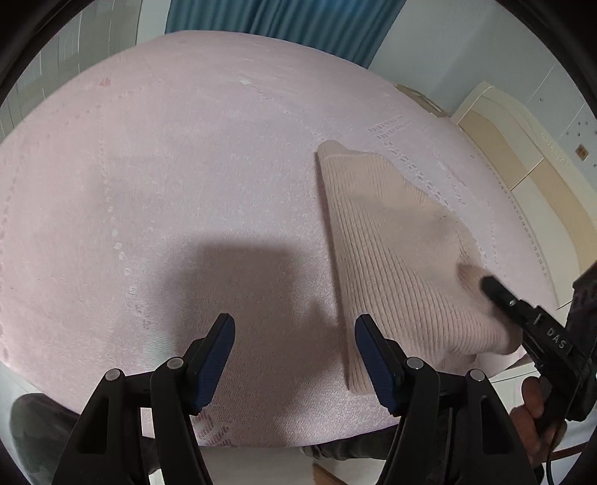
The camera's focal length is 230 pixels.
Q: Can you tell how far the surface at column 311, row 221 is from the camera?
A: 0.235 meters
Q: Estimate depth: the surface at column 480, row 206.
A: 0.516 meters
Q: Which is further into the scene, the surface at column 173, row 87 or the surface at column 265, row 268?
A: the surface at column 173, row 87
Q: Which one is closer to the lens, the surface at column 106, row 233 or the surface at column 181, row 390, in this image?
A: the surface at column 181, row 390
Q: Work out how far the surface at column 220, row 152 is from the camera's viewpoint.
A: 0.251 meters
